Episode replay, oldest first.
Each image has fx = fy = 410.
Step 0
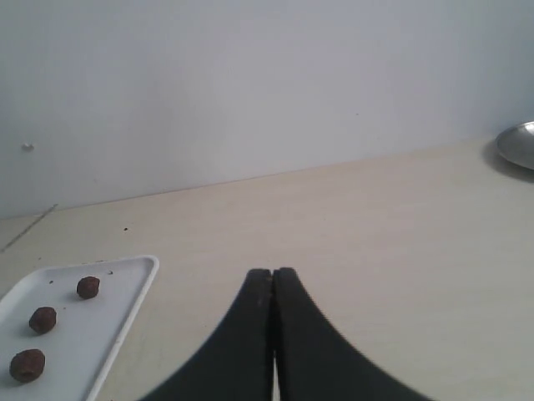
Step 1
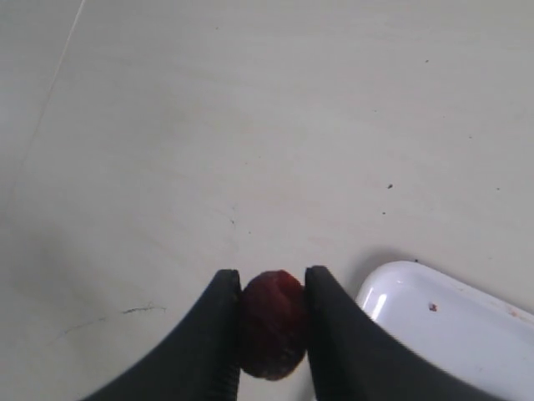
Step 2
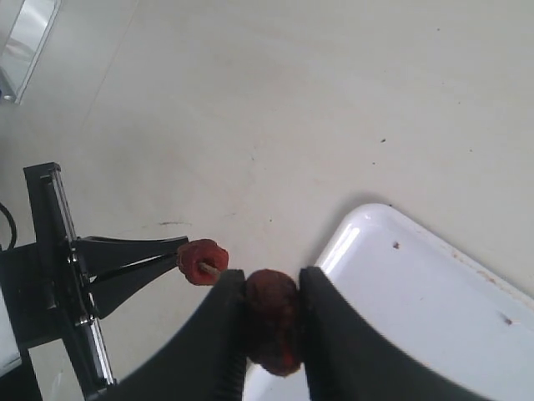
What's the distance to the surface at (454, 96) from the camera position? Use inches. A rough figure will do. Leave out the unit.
12
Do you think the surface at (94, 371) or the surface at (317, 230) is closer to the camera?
surface at (94, 371)
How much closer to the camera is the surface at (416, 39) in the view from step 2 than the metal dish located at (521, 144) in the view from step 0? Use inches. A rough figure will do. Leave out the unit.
9
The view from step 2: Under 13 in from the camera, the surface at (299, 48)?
no
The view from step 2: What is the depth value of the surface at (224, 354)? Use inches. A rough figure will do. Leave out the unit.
3
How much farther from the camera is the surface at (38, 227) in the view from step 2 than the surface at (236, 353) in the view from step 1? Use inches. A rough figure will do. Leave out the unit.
5
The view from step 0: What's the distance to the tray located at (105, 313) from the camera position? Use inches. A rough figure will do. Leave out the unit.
18
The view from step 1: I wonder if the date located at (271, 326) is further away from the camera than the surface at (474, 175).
no
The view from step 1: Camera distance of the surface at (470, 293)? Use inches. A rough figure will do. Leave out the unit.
10
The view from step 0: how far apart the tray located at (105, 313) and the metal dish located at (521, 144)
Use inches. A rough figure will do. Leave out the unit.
23
